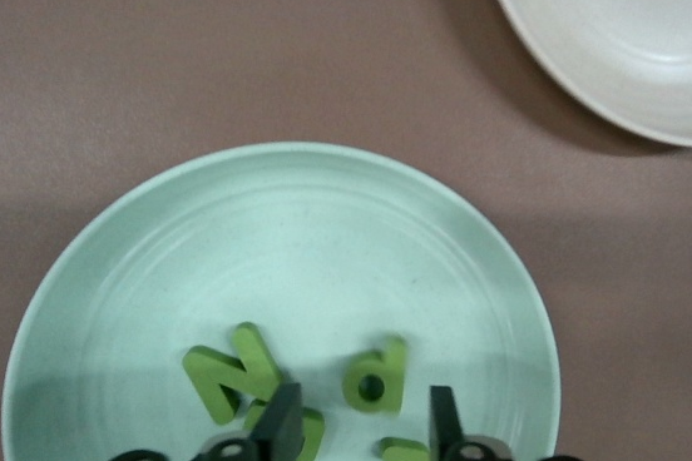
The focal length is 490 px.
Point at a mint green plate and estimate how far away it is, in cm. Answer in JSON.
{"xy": [331, 246], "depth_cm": 19.3}
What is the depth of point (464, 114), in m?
0.201
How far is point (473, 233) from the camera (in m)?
0.183
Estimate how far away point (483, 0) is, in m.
0.198
